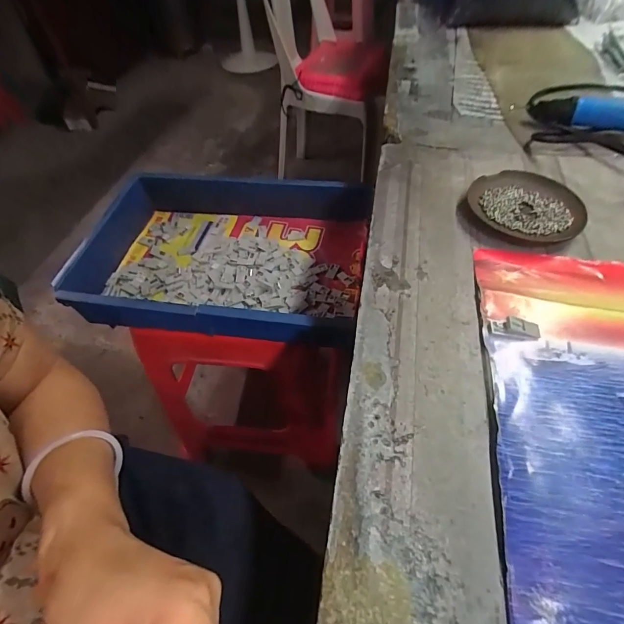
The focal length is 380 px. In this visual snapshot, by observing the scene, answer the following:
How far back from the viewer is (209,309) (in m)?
0.47

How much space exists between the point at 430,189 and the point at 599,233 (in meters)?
0.18

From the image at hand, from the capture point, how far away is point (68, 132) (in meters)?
2.19

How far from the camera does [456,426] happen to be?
0.27 metres

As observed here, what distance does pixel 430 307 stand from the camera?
1.099 feet

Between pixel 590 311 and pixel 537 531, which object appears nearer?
pixel 537 531

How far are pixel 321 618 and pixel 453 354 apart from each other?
0.20 metres

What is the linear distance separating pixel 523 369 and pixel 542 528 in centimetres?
11.2

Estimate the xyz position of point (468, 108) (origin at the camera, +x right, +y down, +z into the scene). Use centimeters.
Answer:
(23.2, -30.2, 56.0)

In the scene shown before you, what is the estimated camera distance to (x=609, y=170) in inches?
17.79

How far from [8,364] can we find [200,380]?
31.63 inches

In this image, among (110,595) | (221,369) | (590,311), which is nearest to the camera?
(110,595)

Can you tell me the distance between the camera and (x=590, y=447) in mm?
257

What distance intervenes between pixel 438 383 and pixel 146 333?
0.43m

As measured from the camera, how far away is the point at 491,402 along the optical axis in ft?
0.91

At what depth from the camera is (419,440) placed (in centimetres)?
26.4

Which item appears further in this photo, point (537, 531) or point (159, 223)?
point (159, 223)

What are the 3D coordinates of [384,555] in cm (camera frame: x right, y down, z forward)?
(4.3, 14.4, 22.3)

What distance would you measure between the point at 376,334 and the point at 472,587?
175 millimetres

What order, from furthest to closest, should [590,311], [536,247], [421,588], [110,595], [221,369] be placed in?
[221,369], [536,247], [590,311], [421,588], [110,595]

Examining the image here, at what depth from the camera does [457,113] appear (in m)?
0.55

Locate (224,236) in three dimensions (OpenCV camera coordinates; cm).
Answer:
(-15.3, -13.1, 65.5)

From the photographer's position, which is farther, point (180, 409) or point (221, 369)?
point (221, 369)
